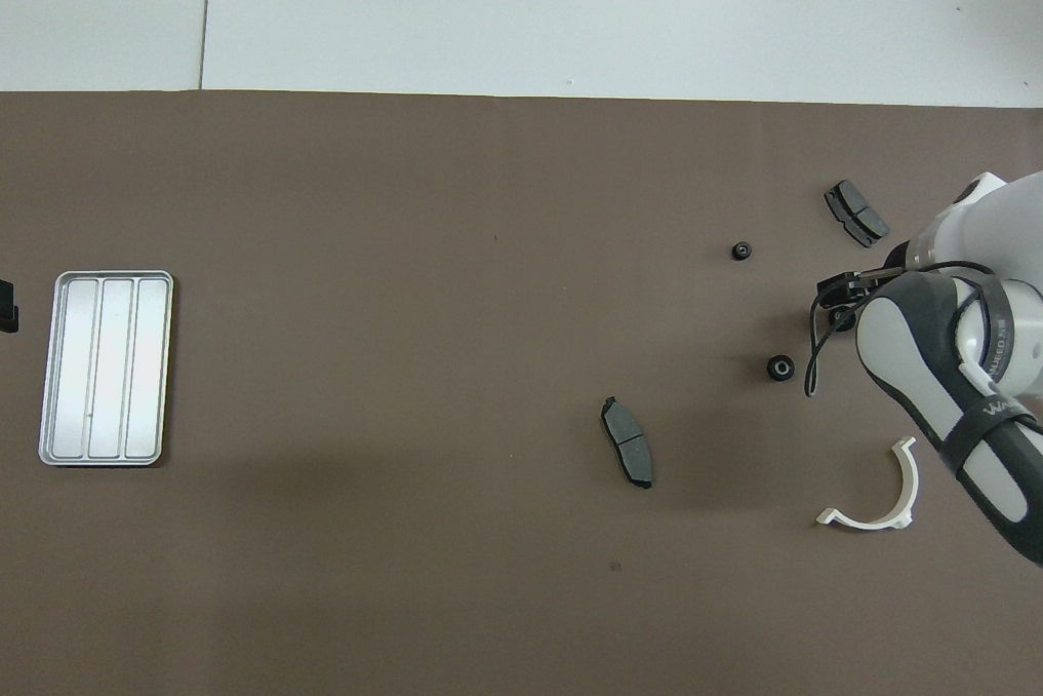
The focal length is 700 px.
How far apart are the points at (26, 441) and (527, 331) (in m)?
0.629
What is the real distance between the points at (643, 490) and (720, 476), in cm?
9.6
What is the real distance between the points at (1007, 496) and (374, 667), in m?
0.658
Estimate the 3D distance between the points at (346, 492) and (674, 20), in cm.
76.5
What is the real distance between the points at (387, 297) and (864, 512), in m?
0.646
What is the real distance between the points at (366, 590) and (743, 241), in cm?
64.2
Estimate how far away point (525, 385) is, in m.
0.879
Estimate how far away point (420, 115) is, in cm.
92.6
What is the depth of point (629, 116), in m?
0.927
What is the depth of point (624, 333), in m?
0.888
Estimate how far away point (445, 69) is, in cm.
94.0
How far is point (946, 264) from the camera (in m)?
0.629
